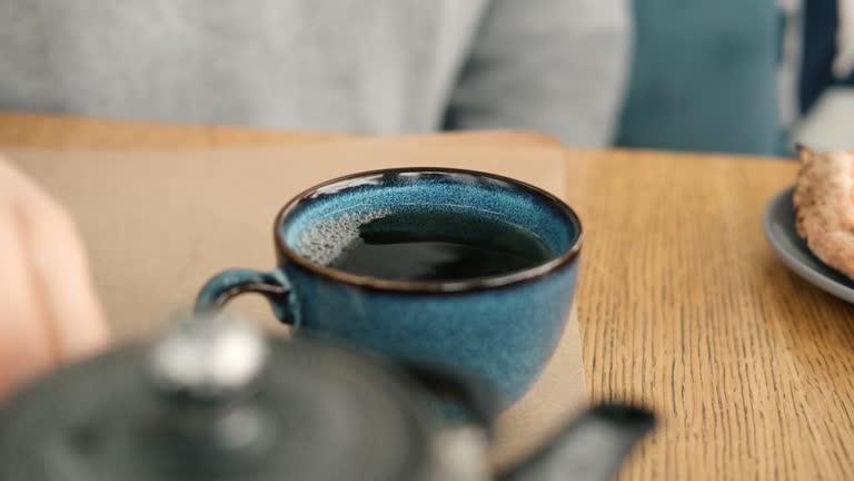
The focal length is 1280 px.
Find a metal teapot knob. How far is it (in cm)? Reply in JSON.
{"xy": [208, 359], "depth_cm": 28.6}
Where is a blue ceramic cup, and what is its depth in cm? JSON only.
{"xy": [420, 308], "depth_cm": 38.5}
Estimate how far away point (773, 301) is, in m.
0.59
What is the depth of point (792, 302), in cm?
58.8
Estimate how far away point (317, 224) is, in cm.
45.3
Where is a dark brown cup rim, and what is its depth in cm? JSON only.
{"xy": [432, 285], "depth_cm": 38.1}
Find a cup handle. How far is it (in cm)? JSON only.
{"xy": [247, 285], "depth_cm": 41.1}
